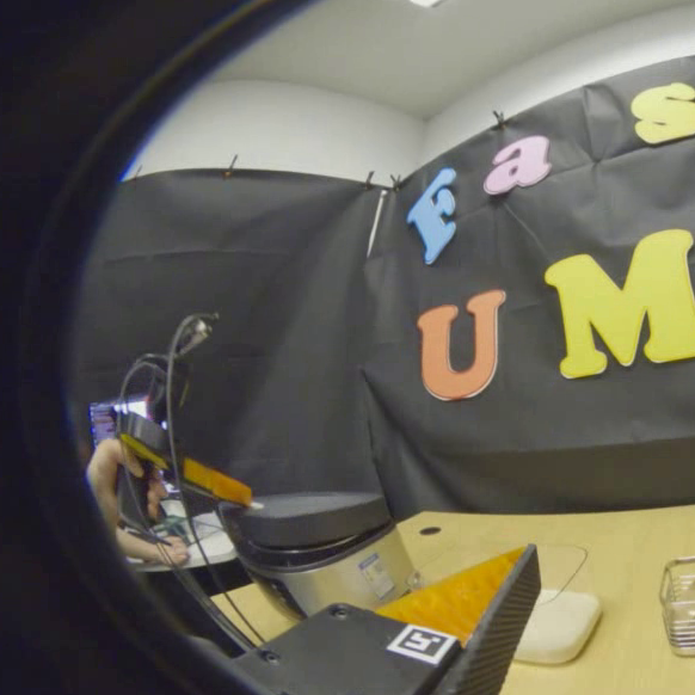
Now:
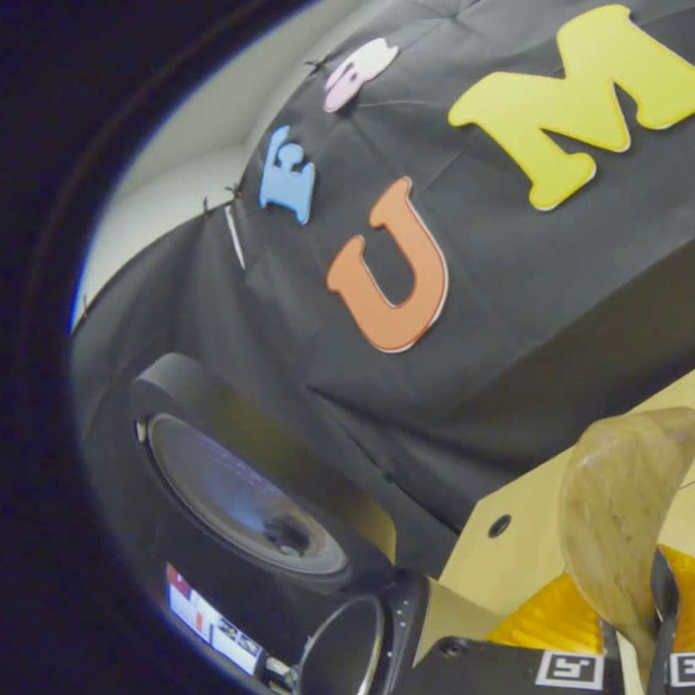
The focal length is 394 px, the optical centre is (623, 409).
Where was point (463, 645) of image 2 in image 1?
on the gripper
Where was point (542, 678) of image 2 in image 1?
on the gripper
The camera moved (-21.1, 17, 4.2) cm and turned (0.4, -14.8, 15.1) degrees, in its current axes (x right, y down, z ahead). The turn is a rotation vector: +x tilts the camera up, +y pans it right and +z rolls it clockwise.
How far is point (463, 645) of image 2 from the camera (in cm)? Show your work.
In image 1: it moves with the camera, so can't triangulate
Depth ≈ 7.1 cm
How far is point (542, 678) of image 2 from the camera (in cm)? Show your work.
In image 1: it moves with the camera, so can't triangulate
Depth ≈ 6.2 cm
